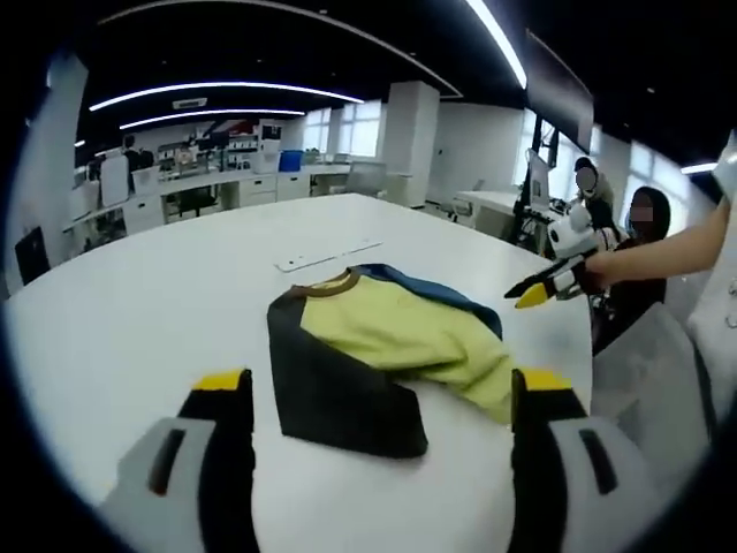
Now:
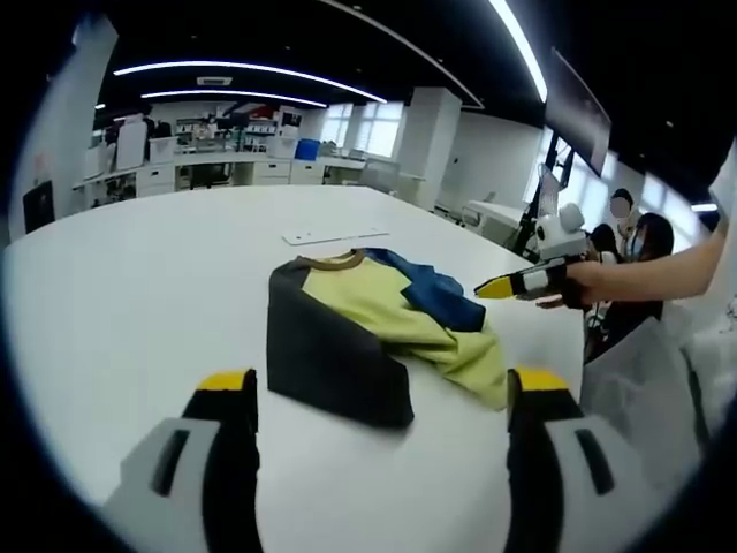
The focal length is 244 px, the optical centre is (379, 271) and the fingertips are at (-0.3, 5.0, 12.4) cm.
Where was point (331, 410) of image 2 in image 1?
[343, 446]
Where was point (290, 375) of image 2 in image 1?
[300, 415]
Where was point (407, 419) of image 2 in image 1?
[421, 449]
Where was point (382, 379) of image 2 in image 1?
[391, 409]
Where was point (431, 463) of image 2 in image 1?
[447, 487]
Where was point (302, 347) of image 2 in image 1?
[307, 386]
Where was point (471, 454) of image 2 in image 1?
[486, 472]
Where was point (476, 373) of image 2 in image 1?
[487, 389]
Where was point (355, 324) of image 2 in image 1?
[358, 357]
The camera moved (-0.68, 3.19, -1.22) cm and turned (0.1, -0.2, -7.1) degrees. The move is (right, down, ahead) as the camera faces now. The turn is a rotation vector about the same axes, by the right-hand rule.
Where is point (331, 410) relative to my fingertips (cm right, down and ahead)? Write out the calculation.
Match in image 1: (343, 446)
Lens distortion: too large to triangulate
Depth ≈ 19.5 cm
Right of the camera ≈ -4.4 cm
Down from the camera ≈ 12.7 cm
Offset = (right, down, depth) - fingertips = (-4.4, 12.7, 19.5) - (-0.3, 5.0, 12.4) = (-4.1, 7.7, 7.1) cm
If I closed now, would that point be between the fingertips? no
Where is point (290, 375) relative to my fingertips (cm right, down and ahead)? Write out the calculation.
Match in image 1: (300, 415)
Lens distortion: too large to triangulate
Depth ≈ 20.9 cm
Right of the camera ≈ -8.5 cm
Down from the camera ≈ 10.0 cm
Offset = (right, down, depth) - fingertips = (-8.5, 10.0, 20.9) - (-0.3, 5.0, 12.4) = (-8.2, 5.0, 8.5) cm
If I closed now, would that point be between the fingertips? no
